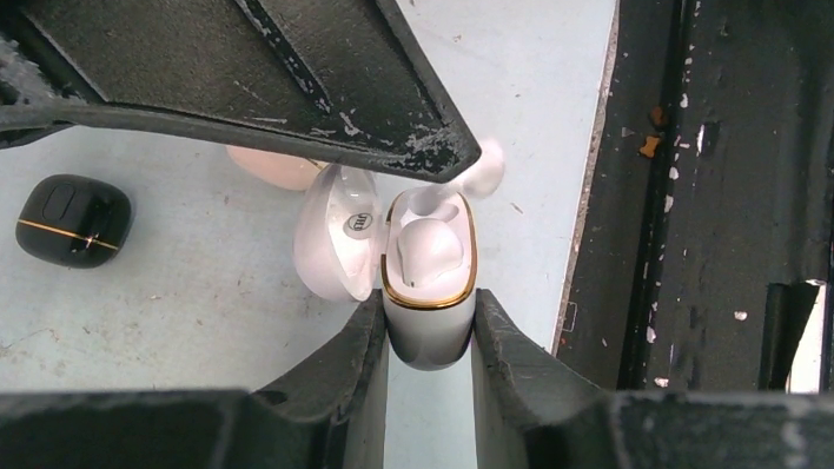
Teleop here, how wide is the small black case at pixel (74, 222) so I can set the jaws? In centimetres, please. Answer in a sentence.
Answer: I'd say 5.0 centimeters.
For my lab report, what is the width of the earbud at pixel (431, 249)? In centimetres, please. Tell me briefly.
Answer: Just about 1.4 centimeters.
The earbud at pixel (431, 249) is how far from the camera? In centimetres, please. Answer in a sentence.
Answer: I'd say 11.2 centimeters.
